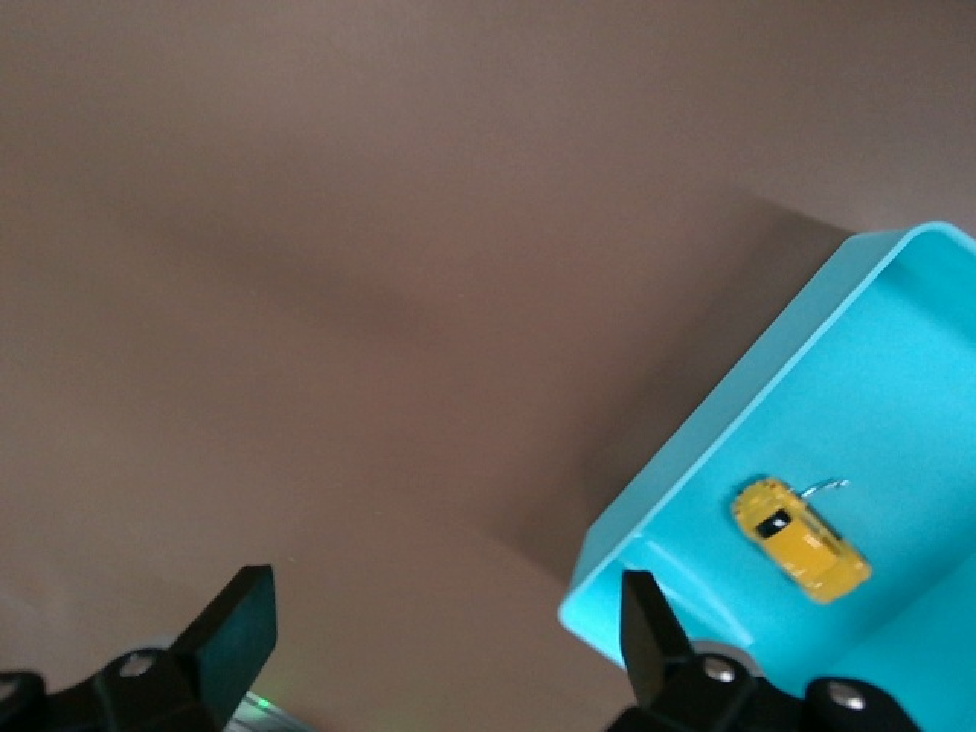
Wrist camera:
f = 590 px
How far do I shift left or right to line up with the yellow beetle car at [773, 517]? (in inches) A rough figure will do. For the yellow beetle car at [773, 517]: 8 in right.
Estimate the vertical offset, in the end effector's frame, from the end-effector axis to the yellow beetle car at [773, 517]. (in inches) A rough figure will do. For the arm to point straight at the yellow beetle car at [773, 517], its up/down shift in the gripper's frame is 3 in down.
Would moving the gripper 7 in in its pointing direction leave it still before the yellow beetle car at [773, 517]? yes
